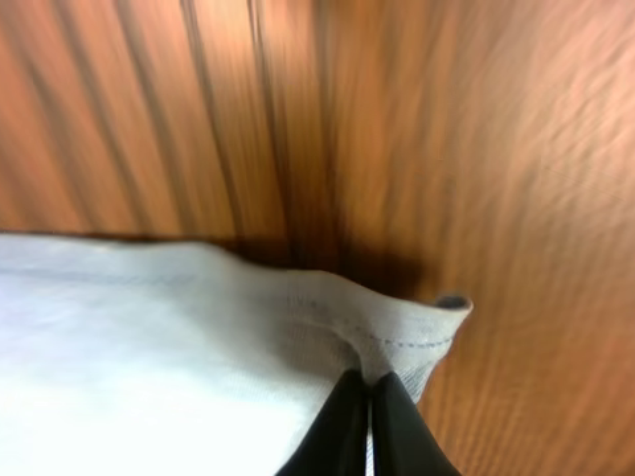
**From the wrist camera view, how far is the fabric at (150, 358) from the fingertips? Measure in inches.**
The fabric is 2.6 inches away.

